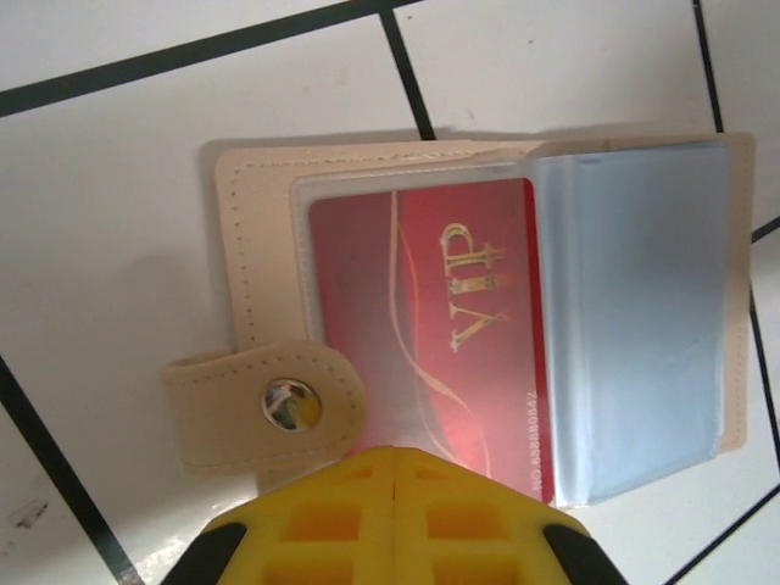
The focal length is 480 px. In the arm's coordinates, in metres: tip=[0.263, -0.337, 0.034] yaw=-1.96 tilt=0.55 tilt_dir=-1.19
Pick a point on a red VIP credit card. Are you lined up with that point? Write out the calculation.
Red VIP credit card: at (427, 329)
Where the gripper would land: (364, 440)
Offset right in the picture: about 0.016 m
Offset up in the picture: about 0.025 m
Picture right, in the arm's axes = (cos(yaw), sin(yaw)) = (cos(-1.96), sin(-1.96)) = (-0.379, -0.925)
Picture up, in the arm's axes = (-sin(yaw), cos(yaw)) = (0.925, -0.379)
Move = offset right * picture right + offset up * picture up = 0.016 * (-0.379, -0.925) + 0.025 * (0.925, -0.379) = (0.017, -0.024) m
New position = tip + move = (0.263, -0.337) + (0.017, -0.024) = (0.280, -0.361) m
Length of the move = sqrt(0.017^2 + (-0.024)^2) = 0.029 m
Lined up (within 0.02 m)? 0.029 >= 0.02, so no
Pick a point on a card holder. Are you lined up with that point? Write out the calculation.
Card holder: at (262, 232)
Where the gripper would land: (364, 440)
Offset right in the picture: about -0.021 m
Offset up in the picture: about 0.046 m
Picture right, in the arm's axes = (cos(yaw), sin(yaw)) = (cos(-1.96), sin(-1.96)) = (-0.379, -0.925)
Picture up, in the arm's axes = (-sin(yaw), cos(yaw)) = (0.925, -0.379)
Move = offset right * picture right + offset up * picture up = -0.021 * (-0.379, -0.925) + 0.046 * (0.925, -0.379) = (0.051, 0.002) m
New position = tip + move = (0.263, -0.337) + (0.051, 0.002) = (0.314, -0.335) m
Length of the move = sqrt(0.051^2 + 0.002^2) = 0.051 m
Lined up (within 0.02 m)? 0.051 >= 0.02, so no
